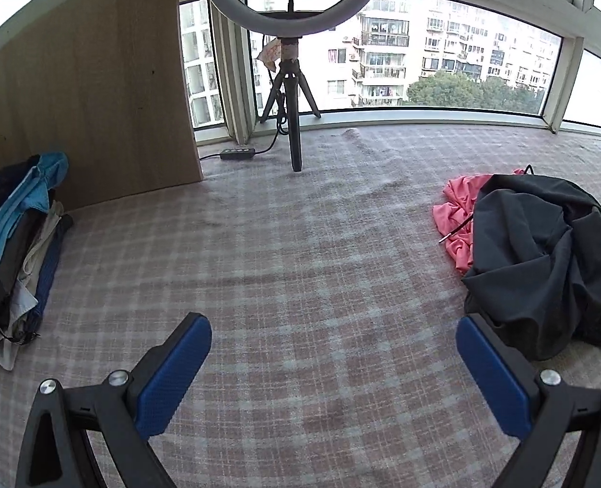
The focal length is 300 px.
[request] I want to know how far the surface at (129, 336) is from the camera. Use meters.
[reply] ~0.300 m
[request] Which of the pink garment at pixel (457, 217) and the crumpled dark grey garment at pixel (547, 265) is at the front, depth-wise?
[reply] the crumpled dark grey garment
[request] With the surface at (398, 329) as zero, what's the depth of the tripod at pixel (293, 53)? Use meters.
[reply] ~0.097 m
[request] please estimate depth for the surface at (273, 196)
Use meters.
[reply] ~0.447 m
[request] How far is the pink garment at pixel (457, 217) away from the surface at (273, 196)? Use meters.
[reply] ~0.273 m
